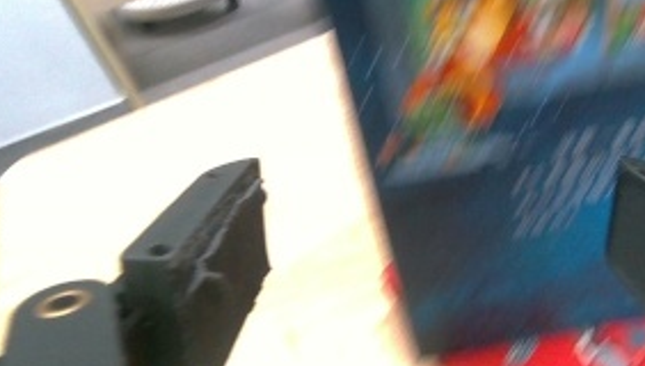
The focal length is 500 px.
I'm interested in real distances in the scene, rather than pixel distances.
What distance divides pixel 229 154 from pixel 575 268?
0.901ft

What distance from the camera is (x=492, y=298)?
0.188 m

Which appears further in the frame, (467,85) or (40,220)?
(40,220)

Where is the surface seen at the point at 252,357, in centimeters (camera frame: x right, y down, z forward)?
(-3.5, 9.1, 26.9)

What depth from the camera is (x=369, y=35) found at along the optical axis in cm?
12.6

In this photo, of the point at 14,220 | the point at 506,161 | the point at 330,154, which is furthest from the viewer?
the point at 14,220

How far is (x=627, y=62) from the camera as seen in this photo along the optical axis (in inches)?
5.00

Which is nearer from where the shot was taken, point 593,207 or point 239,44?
point 593,207

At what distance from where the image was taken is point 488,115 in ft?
0.455

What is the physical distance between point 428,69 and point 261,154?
262 millimetres

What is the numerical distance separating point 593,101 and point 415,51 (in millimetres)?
56

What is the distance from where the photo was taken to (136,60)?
5.922 feet

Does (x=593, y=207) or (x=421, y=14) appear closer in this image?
(x=421, y=14)

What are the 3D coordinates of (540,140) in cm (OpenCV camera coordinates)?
(6.6, -1.3, 14.3)

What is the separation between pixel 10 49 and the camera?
132.2cm

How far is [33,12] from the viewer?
129.0 centimetres

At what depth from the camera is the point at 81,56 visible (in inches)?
54.92

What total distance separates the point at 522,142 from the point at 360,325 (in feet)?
0.510

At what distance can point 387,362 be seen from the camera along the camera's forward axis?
24.9 centimetres

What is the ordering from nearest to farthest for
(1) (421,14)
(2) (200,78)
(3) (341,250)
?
(1) (421,14) < (3) (341,250) < (2) (200,78)

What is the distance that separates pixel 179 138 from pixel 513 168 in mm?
322

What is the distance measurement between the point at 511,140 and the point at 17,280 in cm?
33.1

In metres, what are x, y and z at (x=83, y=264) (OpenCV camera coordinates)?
(-0.152, 0.052, 0.343)
